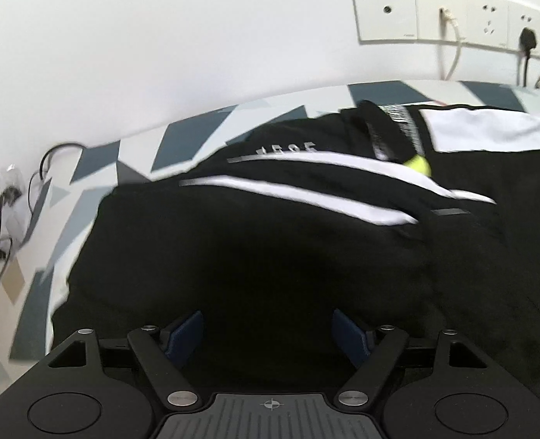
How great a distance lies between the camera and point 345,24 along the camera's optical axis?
321 mm

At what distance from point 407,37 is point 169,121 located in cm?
38.2

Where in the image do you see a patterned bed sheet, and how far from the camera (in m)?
[100, 161], 0.380 m

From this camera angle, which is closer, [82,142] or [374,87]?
[374,87]

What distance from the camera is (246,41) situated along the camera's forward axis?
34.3cm

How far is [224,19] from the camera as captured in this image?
12.44 inches

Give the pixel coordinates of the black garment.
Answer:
(282, 245)

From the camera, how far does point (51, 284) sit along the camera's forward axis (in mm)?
258

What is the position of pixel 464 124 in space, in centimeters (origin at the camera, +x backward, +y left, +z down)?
(-25.3, -21.2, -10.9)

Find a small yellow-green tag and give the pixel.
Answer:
(418, 165)

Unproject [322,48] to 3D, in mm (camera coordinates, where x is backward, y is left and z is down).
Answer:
(-350, -73, -240)

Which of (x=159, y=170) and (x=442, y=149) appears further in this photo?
(x=159, y=170)

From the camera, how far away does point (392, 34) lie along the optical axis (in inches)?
12.74

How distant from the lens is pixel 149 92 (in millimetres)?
388

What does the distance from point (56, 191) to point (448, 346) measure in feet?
1.652

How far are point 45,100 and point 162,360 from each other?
510 millimetres

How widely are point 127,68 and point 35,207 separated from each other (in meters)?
0.265

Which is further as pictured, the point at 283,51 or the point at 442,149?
the point at 283,51

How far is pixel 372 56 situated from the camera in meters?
0.354

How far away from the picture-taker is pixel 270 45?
0.349 metres
